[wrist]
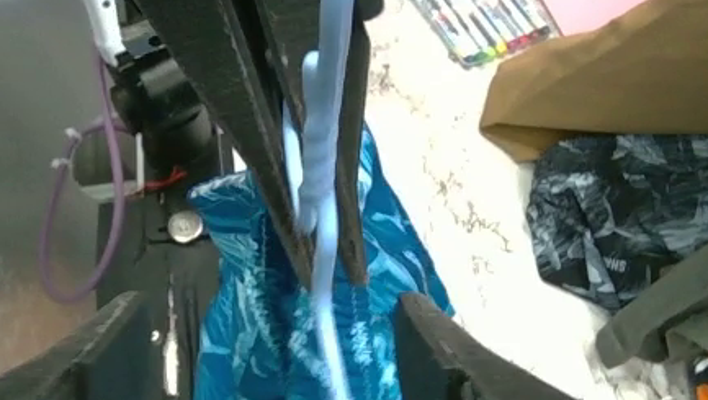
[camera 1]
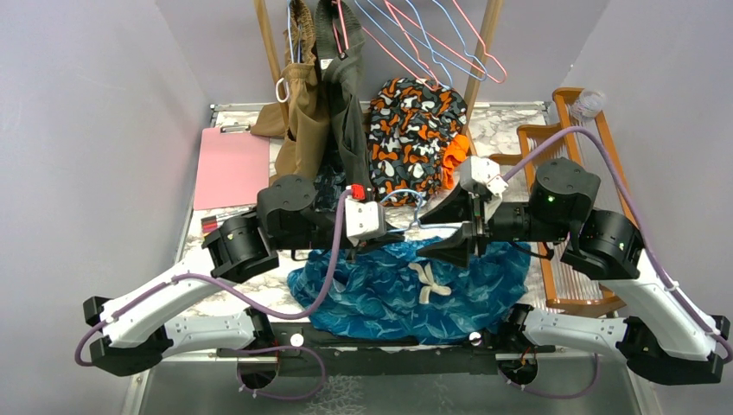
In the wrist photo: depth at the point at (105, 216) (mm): 614
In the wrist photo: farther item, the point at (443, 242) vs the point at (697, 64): point at (443, 242)
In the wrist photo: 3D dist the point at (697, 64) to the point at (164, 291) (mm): 428
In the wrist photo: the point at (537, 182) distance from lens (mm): 596
